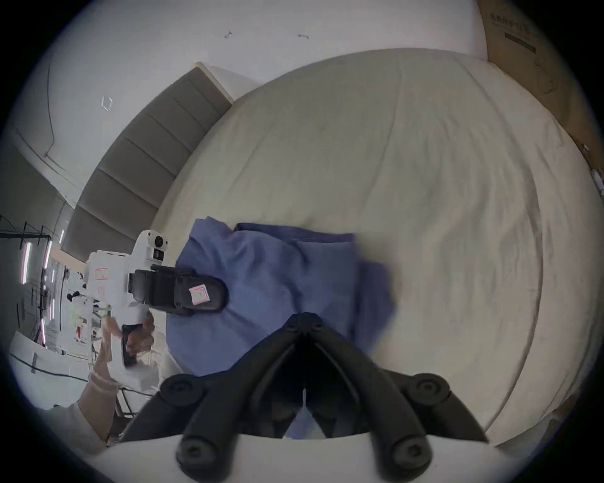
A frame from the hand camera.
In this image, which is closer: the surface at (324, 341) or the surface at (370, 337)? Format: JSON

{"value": "surface at (324, 341)"}

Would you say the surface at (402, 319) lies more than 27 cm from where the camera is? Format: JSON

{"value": false}

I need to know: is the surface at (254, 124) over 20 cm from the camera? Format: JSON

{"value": true}

